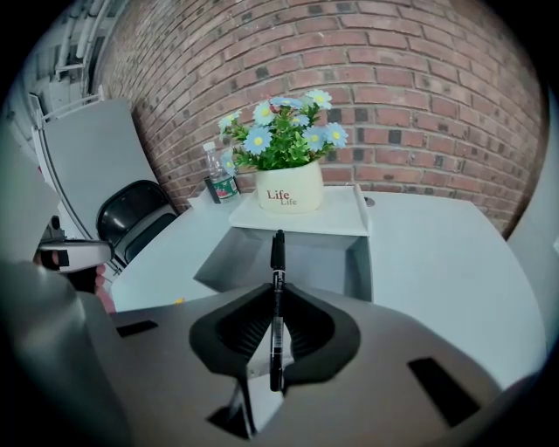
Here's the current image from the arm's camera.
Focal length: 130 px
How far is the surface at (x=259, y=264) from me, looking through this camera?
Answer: 9.3 inches
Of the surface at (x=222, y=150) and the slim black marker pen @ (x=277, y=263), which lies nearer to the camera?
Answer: the slim black marker pen @ (x=277, y=263)
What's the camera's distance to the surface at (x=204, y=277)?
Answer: 7.3 inches
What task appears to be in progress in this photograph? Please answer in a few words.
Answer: Gripping and moving a pen
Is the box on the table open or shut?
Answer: The box on the table is open.
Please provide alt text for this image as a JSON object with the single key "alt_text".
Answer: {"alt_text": "A gripper holds a black pen over a white table with an open box and a pot of blue and white flowers, in front of a brick wall."}
